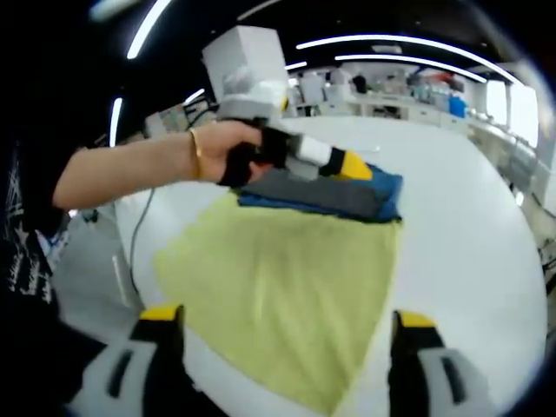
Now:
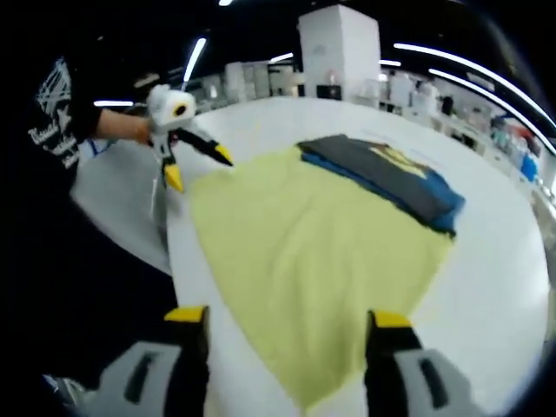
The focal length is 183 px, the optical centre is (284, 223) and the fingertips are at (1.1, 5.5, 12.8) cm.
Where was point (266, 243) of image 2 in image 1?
[237, 298]
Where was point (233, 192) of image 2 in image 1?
[190, 258]
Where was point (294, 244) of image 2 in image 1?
[260, 290]
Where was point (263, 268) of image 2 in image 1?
[244, 320]
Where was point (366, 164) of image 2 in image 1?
[298, 187]
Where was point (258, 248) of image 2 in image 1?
[233, 304]
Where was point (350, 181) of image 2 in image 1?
[288, 209]
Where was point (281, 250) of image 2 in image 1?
[253, 298]
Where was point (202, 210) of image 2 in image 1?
[171, 285]
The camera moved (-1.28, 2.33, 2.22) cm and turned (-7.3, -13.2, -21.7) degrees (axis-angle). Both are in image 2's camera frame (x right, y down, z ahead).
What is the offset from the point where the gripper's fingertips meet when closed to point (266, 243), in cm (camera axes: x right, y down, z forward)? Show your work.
In image 1: (237, 298)
Lens distortion: too large to triangulate
Depth by eye ≈ 18.7 cm
Right of the camera = (x − centre x) × depth ÷ focal length = (266 − 284) × 18.7 ÷ 183 = -1.8 cm
Down from the camera = (y − centre y) × depth ÷ focal length = (243 − 223) × 18.7 ÷ 183 = 2.0 cm
From the fingertips = (right, down, depth) − fingertips = (-1.8, 2.0, 18.7) − (1.1, 5.5, 12.8) = (-2.9, -3.5, 5.9) cm
Between the fingers? no
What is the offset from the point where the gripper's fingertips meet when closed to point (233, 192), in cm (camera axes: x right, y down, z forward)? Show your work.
In image 1: (190, 258)
Lens distortion: too large to triangulate
Depth by eye ≈ 26.7 cm
Right of the camera ≈ -7.7 cm
Down from the camera ≈ -4.7 cm
From the fingertips = (right, down, depth) − fingertips = (-7.7, -4.7, 26.7) − (1.1, 5.5, 12.8) = (-8.8, -10.2, 13.9) cm
Between the fingers? no
